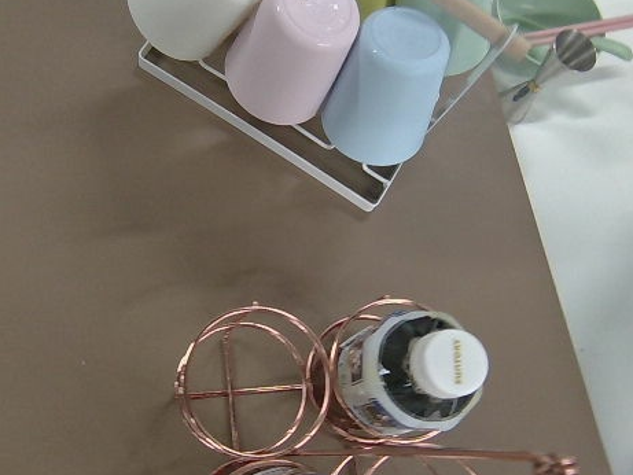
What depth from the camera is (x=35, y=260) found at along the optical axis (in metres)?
0.453

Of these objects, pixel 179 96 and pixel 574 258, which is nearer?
pixel 179 96

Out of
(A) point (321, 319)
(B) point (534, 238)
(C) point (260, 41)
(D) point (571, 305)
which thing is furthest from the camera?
(D) point (571, 305)

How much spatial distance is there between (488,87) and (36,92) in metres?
0.393

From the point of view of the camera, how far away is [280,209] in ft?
1.696

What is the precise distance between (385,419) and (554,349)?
0.263 meters

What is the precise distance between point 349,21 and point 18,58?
27.2 cm

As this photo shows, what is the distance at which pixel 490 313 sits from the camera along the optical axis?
1.768 feet

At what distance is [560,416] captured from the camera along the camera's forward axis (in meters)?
0.526

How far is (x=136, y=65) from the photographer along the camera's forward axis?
1.707 feet

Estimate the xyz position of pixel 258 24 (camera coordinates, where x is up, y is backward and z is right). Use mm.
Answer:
(129, -393, -35)

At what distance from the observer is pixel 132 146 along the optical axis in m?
0.499

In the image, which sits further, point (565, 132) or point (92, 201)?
point (565, 132)

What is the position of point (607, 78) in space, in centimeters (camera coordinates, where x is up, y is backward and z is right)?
(18.8, -79.0, 34.6)

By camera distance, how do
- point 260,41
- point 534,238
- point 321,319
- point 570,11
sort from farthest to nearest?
point 570,11
point 534,238
point 321,319
point 260,41

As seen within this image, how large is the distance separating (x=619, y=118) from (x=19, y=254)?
67.3cm

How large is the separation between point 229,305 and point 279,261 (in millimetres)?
53

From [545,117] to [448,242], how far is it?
0.932ft

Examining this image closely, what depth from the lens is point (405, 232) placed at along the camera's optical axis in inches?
21.28

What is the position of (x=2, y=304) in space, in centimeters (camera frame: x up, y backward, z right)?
(-4.7, -43.8, -22.1)

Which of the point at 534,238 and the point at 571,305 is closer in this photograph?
the point at 534,238

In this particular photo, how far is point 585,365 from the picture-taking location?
0.665 metres

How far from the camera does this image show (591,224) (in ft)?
2.362
